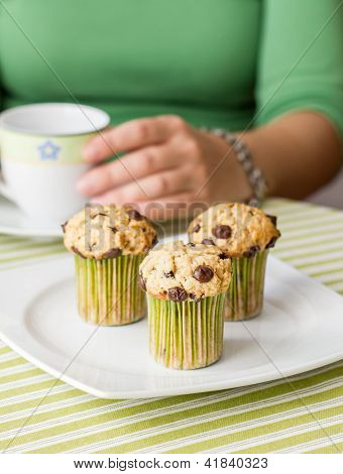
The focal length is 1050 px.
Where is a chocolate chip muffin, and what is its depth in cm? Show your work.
Pixel: (186, 303)
Edge pixels: (182, 242), (186, 368)
Apparent size = √((186 − 182)² + (368 − 242)²) = 126 px
Physical size ≈ 6.8 cm
Distance = focal length × physical size / apparent size = 1050 × 6.8 / 126 = 56.7 cm
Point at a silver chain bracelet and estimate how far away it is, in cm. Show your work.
Pixel: (244, 161)
Edge pixels: (220, 128), (265, 195)
Apparent size = √((265 − 220)² + (195 − 128)²) = 81 px
Physical size ≈ 6.2 cm
Distance = focal length × physical size / apparent size = 1050 × 6.2 / 81 = 80.4 cm
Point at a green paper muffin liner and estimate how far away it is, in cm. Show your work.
Pixel: (187, 332)
Edge pixels: (149, 338), (223, 325)
Apparent size = √((223 − 149)² + (338 − 325)²) = 75 px
Physical size ≈ 4.0 cm
Distance = focal length × physical size / apparent size = 1050 × 4.0 / 75 = 56.0 cm
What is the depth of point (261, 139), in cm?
85.5
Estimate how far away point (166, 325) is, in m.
0.571
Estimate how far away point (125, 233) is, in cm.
61.7
